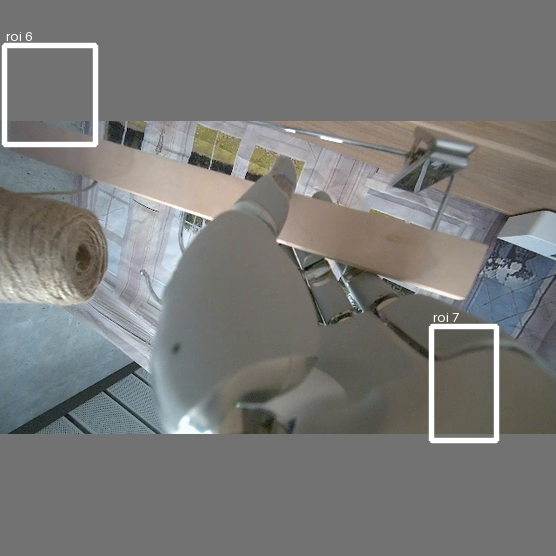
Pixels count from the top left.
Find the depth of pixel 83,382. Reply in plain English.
Its depth is about 118.8 cm.
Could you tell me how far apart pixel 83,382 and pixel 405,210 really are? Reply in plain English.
About 179.9 cm.
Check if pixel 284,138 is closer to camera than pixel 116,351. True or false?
True.
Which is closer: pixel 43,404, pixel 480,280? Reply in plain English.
Pixel 480,280 is nearer the lens.
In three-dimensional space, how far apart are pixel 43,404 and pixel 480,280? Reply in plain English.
approx 184.9 cm
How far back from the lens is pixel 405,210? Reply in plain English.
45.2 cm, roughly.
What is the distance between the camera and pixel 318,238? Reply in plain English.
It's 12.2 cm away.
